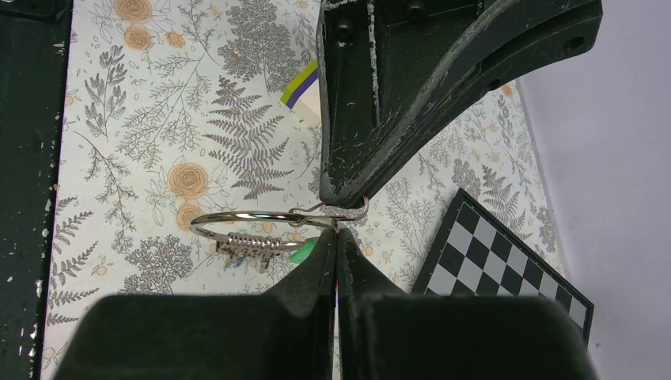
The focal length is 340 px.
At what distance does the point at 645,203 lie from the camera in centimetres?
50.8

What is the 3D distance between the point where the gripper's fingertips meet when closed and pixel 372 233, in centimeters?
30.0

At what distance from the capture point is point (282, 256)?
0.39m

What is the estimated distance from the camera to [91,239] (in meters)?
0.32

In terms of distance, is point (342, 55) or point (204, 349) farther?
point (342, 55)

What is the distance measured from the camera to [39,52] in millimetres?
339

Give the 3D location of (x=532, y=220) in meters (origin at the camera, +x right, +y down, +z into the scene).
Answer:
(0.333, 0.046, 0.583)

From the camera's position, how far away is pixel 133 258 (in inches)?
12.91

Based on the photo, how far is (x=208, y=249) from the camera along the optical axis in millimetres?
358

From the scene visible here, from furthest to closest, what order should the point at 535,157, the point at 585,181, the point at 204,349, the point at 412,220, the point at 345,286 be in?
the point at 535,157 → the point at 585,181 → the point at 412,220 → the point at 345,286 → the point at 204,349

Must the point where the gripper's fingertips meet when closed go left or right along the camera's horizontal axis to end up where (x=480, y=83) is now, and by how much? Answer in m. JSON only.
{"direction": "right", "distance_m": 0.058}

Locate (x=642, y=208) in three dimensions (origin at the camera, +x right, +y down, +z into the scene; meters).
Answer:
(0.458, 0.022, 0.511)

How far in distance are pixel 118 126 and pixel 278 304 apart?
39.5 centimetres

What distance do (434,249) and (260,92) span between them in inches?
11.97

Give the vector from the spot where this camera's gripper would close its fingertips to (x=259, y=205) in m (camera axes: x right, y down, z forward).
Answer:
(-0.090, -0.005, 0.243)

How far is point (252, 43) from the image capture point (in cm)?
44.4

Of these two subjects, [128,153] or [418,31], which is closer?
[418,31]

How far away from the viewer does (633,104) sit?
20.52 inches

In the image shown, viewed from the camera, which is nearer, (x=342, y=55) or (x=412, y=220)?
(x=342, y=55)

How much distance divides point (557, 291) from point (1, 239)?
2.248ft

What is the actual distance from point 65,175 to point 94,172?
0.077ft

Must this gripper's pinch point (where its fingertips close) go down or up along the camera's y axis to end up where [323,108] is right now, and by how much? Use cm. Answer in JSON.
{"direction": "up", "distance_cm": 5.3}

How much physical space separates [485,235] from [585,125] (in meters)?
0.29

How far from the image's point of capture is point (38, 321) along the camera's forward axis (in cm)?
28.7

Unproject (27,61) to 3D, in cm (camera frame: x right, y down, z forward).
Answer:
(-30.5, -13.0, 33.2)

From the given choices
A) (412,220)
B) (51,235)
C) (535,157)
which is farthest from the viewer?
(535,157)

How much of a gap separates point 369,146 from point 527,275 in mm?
491
